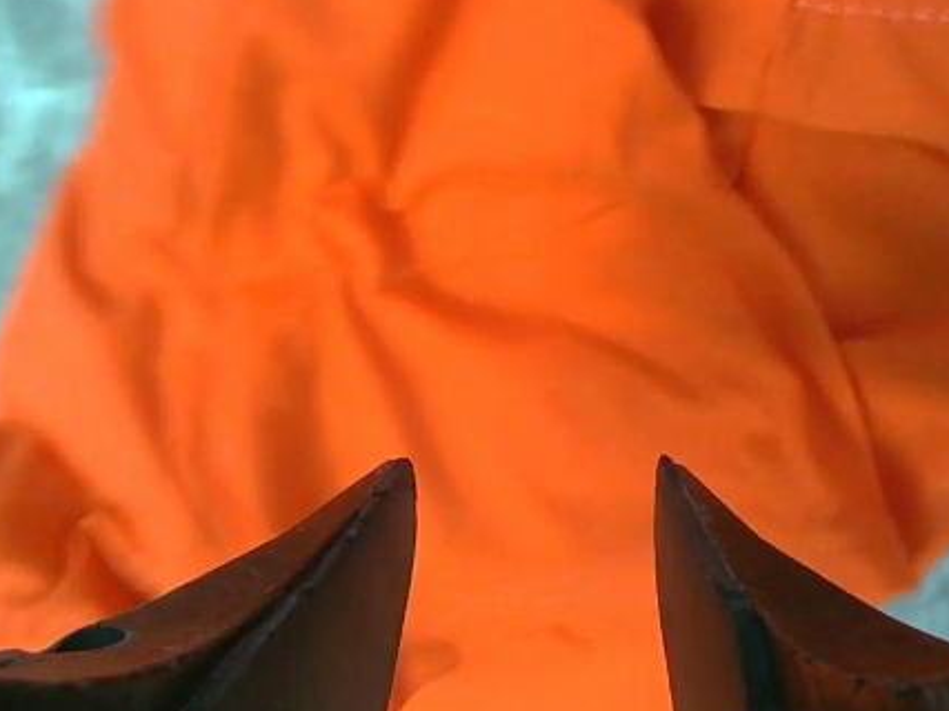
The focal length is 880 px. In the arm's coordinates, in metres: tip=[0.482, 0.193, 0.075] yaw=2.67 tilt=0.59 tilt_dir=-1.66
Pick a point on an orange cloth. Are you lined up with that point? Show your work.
Orange cloth: at (532, 169)
Spot straight below the gripper: (590, 394)
Gap right in the image ≈ -0.010 m
Gap up in the image ≈ 0.048 m
Image right, in the arm's axes = (cos(yaw), sin(yaw)) = (cos(2.67), sin(2.67)) = (-0.891, 0.454)
Image up, in the arm's axes = (-sin(yaw), cos(yaw)) = (-0.454, -0.891)
Move = gap right × image right + gap up × image up = -0.010 × (-0.891, 0.454) + 0.048 × (-0.454, -0.891) = (-0.013, -0.047) m
Target = tip + move = (0.482, 0.193) + (-0.013, -0.047) = (0.469, 0.146) m
Length of the move = √((-0.013)² + (-0.047)²) = 0.049 m
Lined up (within 0.02 m)? 0.049 ≥ 0.02, so no
